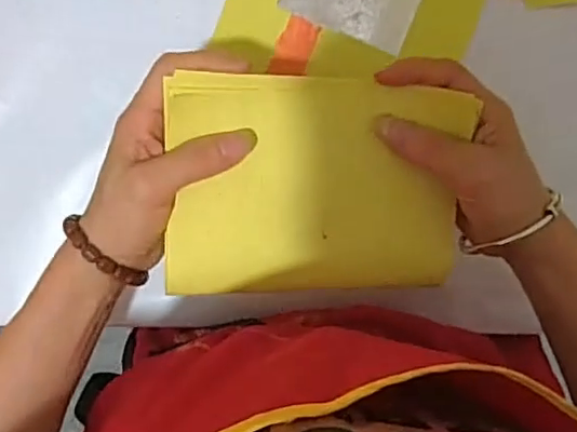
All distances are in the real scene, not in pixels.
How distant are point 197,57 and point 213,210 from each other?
0.078 m

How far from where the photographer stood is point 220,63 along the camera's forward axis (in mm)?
316

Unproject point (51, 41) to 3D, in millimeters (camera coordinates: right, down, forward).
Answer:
(-162, -119, 430)

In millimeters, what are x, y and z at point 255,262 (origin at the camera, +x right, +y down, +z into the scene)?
(-18, 25, 338)

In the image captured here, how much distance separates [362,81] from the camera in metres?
0.323

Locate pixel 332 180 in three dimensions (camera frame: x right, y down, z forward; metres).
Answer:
(0.023, -0.019, 0.334)

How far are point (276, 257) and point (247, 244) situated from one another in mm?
17

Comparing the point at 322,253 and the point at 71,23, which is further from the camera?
the point at 71,23

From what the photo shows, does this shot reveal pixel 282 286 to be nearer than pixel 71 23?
Yes

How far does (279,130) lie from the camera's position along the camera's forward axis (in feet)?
1.063

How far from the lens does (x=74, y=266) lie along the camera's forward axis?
1.060ft

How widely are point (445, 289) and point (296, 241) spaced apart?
0.165 meters

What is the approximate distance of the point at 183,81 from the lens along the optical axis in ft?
1.017

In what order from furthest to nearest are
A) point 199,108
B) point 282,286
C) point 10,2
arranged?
1. point 10,2
2. point 282,286
3. point 199,108

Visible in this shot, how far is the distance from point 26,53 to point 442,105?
0.284 m

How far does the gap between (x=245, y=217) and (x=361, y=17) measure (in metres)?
0.181

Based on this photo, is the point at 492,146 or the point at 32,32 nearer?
the point at 492,146

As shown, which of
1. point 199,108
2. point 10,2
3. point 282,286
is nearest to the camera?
point 199,108

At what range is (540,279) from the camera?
35.2 cm

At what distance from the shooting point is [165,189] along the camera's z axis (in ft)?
1.005

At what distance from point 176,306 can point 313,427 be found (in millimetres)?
253

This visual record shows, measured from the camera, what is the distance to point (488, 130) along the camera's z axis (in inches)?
13.00

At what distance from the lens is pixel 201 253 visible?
332 millimetres
